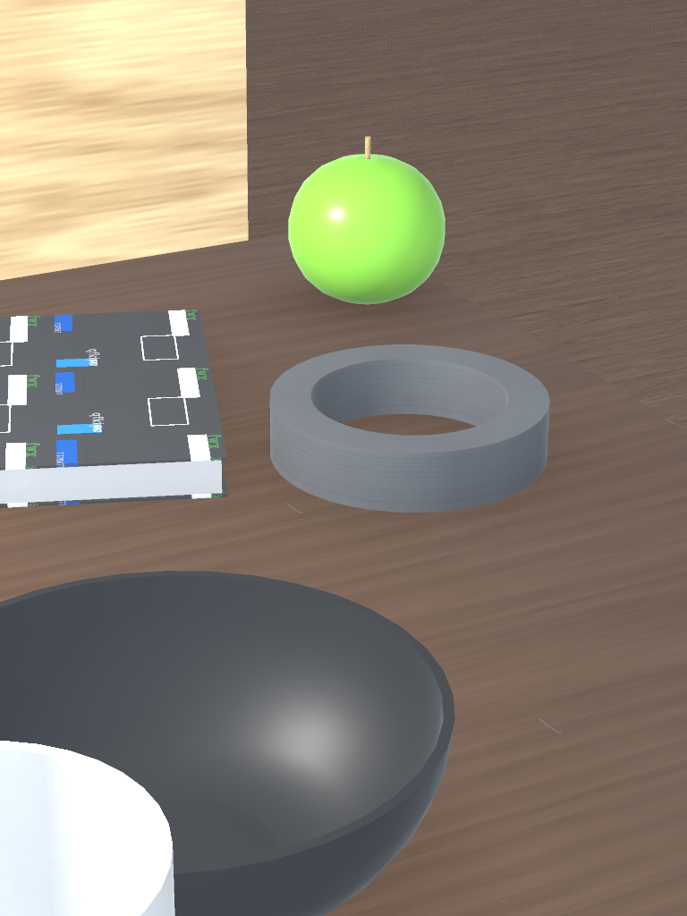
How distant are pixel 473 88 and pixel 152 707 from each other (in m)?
4.101

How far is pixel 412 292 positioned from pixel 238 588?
1.299 ft

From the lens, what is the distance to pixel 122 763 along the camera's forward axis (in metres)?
0.617

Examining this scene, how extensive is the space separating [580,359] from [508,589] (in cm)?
248.8

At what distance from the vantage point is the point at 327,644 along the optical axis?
61.7 cm

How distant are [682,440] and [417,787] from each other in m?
0.353

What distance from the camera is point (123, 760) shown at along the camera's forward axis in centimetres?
61.7

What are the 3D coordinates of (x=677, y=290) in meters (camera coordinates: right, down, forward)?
(0.539, -0.271, 3.471)

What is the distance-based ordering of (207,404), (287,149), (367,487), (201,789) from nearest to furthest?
(201,789)
(367,487)
(207,404)
(287,149)

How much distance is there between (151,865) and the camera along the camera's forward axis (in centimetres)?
41.8

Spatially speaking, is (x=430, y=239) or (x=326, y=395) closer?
(x=326, y=395)

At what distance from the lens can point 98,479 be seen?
789 millimetres

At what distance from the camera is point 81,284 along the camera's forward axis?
1007 mm

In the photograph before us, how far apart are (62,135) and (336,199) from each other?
0.837 feet

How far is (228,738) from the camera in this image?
62.2 centimetres

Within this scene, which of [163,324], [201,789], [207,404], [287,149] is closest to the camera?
[201,789]

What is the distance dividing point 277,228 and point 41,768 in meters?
3.339

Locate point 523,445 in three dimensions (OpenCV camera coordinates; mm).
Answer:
(67, -5, 797)

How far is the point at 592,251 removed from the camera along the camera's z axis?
11.947 ft

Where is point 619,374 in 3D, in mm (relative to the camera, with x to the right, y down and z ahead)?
(403, -122, 3141)

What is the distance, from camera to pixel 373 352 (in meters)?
0.865
